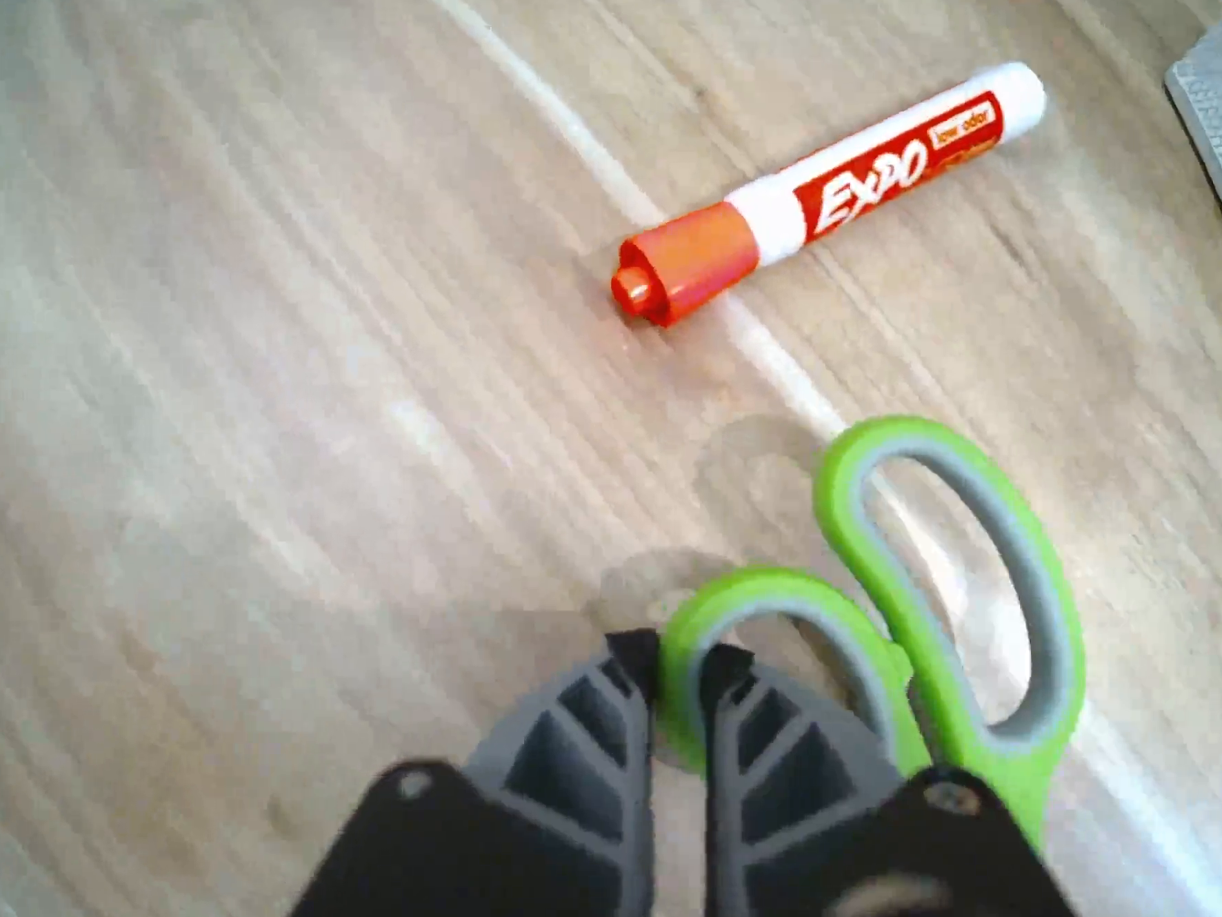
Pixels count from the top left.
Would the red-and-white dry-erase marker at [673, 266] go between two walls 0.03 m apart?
Yes.
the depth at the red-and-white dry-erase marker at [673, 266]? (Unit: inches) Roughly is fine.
Roughly 5 in.
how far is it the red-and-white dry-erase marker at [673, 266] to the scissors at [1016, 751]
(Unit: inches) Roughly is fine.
Roughly 4 in.
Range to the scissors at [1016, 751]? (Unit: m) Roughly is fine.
Roughly 0.12 m.
